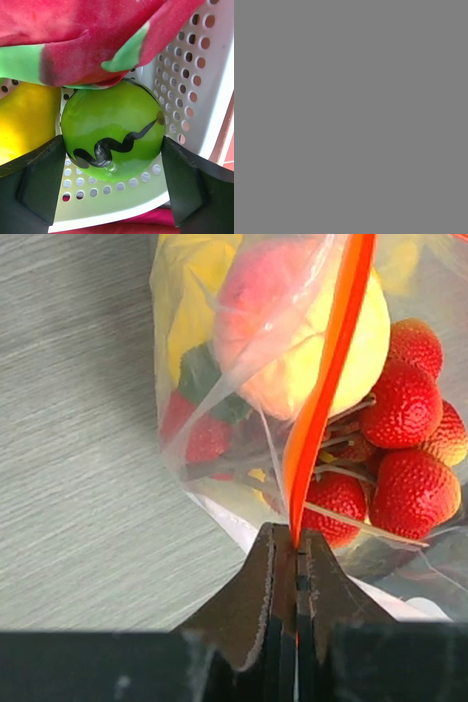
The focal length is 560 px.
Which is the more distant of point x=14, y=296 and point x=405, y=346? point x=14, y=296
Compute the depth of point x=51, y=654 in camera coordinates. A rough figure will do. 0.03 m
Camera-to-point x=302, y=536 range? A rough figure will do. 0.13 m
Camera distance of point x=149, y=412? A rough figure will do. 0.34 m
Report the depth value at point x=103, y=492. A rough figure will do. 0.35 m
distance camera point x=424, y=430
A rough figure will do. 0.24 m
